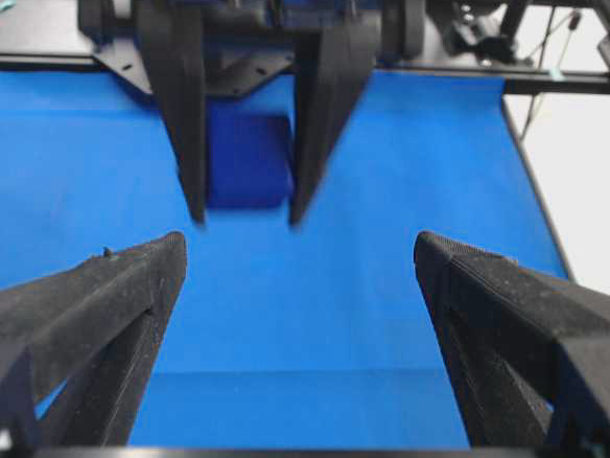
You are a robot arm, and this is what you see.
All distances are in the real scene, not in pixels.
Find the distance between the point at (494, 195) and the point at (588, 93). Roughly is fine.
~21 cm.
From the camera's point of view, is the point at (588, 93) or the point at (43, 389) farther away?
The point at (588, 93).
Along the viewing direction, how far away is the point at (325, 287)? Roughly is fine.
~53 cm.
Depth estimate for the point at (478, 376), please. Roughly is fine.
~13 cm.
Quick one: depth of the point at (494, 195)? Roughly is fine.
~61 cm.
depth from camera for the point at (415, 288)
Roughly is fine.
~54 cm.
At what distance from the camera does the point at (80, 177) appear? Roughly is fine.
~57 cm.
